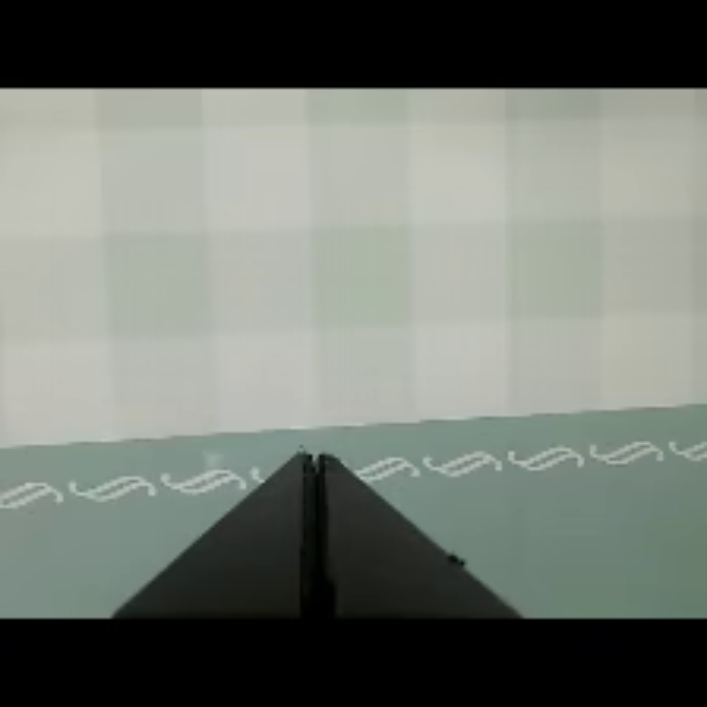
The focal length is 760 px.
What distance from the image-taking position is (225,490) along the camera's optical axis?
296mm

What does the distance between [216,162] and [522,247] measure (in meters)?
0.12

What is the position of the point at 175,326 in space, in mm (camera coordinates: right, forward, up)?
(-59, 289, 15)

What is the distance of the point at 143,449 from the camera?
0.29 m

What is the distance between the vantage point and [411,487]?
0.30 meters

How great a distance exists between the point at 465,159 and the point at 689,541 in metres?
0.18

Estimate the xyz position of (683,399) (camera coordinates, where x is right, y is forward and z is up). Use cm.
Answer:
(14.7, 31.4, -1.4)

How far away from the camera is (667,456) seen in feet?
1.03

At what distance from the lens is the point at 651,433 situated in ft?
1.03

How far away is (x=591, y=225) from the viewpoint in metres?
0.30

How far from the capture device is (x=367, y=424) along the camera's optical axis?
11.82 inches

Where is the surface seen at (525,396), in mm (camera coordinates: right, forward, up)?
(79, 306, -12)

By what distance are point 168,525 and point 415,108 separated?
187 mm

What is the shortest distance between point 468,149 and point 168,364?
0.14m

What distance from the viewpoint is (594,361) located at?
308 millimetres

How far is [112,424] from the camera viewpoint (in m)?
0.29

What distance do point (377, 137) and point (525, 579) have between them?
188mm

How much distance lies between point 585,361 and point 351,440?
0.329 feet
